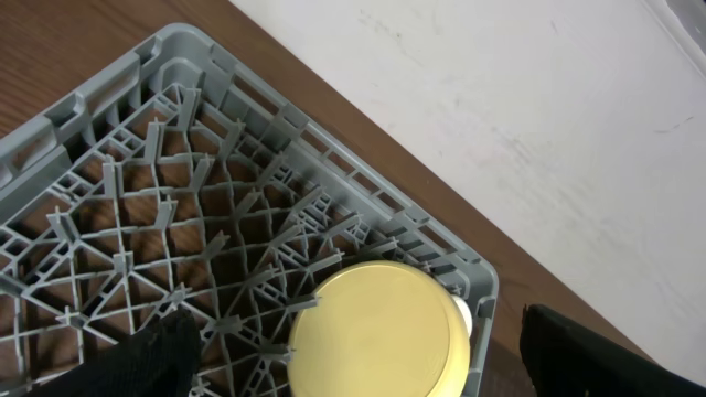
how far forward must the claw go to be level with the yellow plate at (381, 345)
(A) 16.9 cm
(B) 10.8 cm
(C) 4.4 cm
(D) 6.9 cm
A

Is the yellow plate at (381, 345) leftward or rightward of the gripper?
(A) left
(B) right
B

